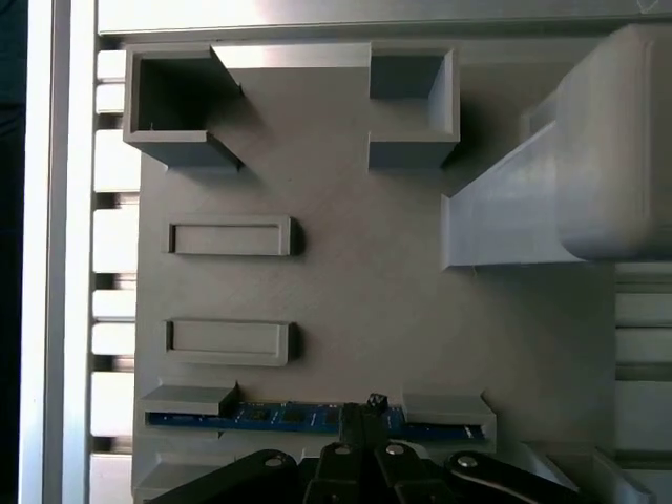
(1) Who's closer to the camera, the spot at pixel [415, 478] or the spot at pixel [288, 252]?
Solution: spot at pixel [415, 478]
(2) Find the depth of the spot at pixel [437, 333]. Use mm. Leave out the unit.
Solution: 185
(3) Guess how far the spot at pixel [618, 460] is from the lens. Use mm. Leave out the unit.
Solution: 185
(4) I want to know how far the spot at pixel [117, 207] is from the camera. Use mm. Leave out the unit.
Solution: 204
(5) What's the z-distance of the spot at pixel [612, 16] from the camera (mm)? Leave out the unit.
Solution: 190
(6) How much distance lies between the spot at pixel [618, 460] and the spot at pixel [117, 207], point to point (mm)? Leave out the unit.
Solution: 263
